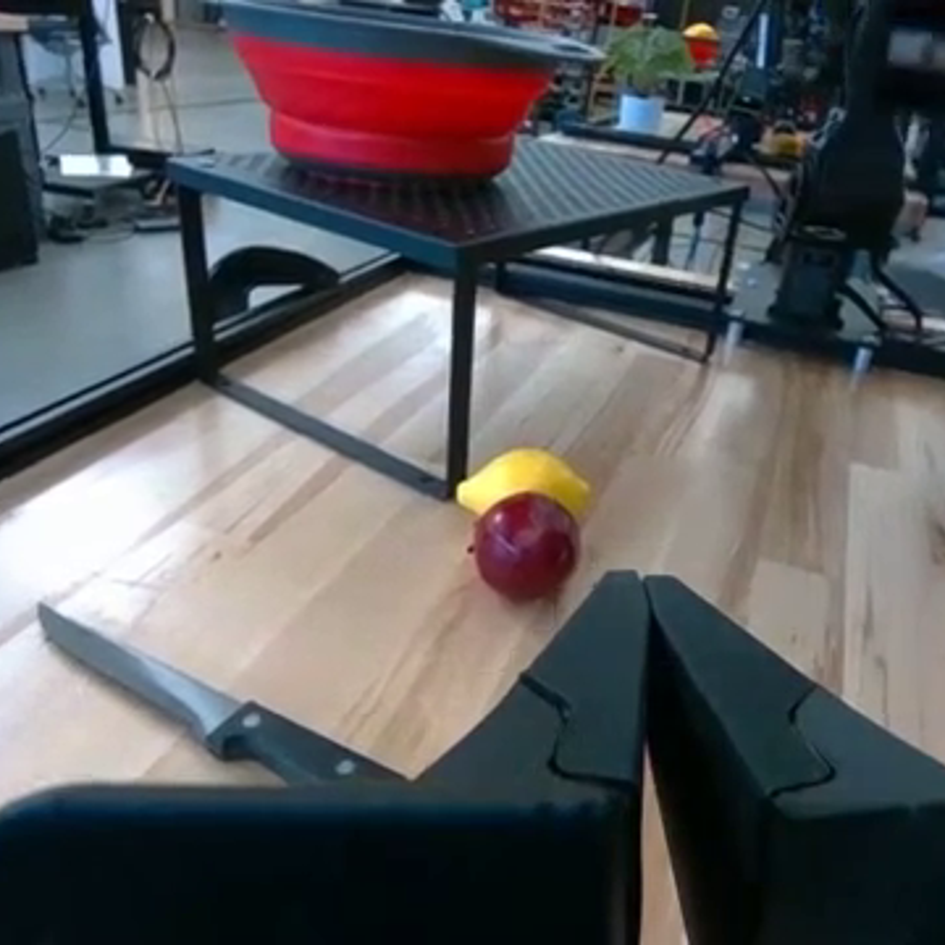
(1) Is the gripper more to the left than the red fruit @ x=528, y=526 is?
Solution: nope
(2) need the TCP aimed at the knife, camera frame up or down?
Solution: down
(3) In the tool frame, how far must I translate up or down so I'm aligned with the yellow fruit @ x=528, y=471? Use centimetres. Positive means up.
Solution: -8.3
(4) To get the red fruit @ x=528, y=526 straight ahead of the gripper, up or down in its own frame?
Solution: down
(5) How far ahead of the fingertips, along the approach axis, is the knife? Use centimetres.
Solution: 14.2
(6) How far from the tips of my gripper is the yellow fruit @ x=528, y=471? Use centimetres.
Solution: 31.0
